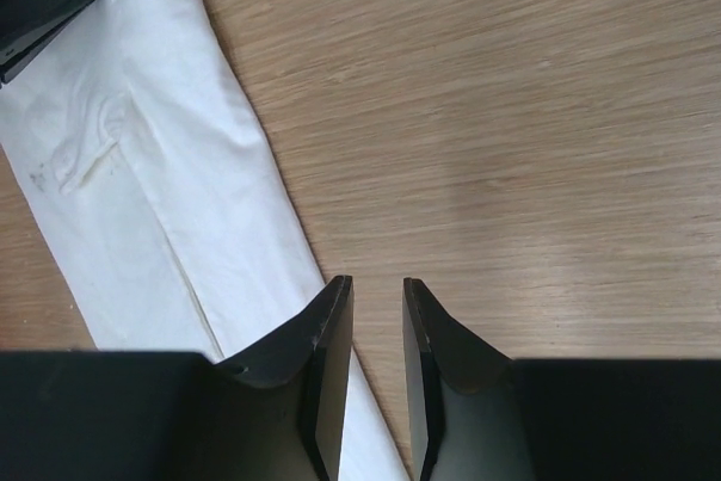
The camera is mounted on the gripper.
fingertips to the cloth at (134, 142) under 10 cm?
A) Yes
B) No
Answer:
B
